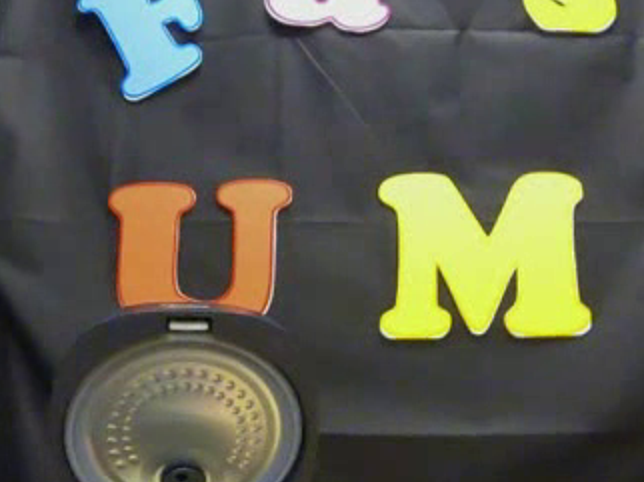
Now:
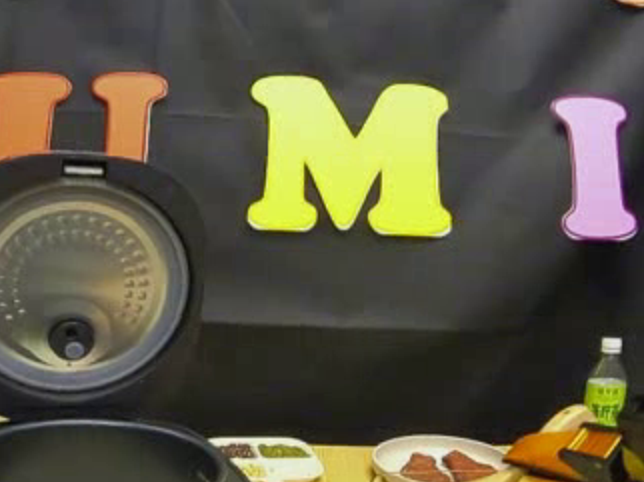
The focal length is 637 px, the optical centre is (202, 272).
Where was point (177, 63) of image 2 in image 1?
[300, 165]
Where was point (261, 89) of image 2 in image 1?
[388, 189]
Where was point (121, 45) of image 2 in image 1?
[242, 149]
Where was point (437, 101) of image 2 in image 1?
[571, 188]
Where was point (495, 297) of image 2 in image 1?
[637, 393]
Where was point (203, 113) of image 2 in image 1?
[330, 218]
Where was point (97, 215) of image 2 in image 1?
[202, 367]
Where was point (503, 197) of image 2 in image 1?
[643, 286]
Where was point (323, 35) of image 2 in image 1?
[447, 124]
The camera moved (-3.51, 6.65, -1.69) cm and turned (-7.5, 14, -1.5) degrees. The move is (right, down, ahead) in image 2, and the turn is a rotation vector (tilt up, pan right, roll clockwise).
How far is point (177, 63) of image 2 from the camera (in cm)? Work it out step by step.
Same point in image 1: (300, 165)
Lens distortion: too large to triangulate
Depth: about 104.5 cm
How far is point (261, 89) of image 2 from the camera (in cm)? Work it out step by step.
Same point in image 1: (388, 189)
Lens distortion: too large to triangulate
Depth: about 104.3 cm
